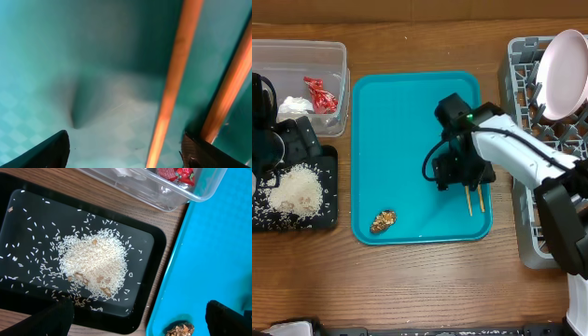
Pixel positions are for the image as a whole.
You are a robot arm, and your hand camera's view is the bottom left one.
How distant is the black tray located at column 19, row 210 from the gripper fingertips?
10.4 inches

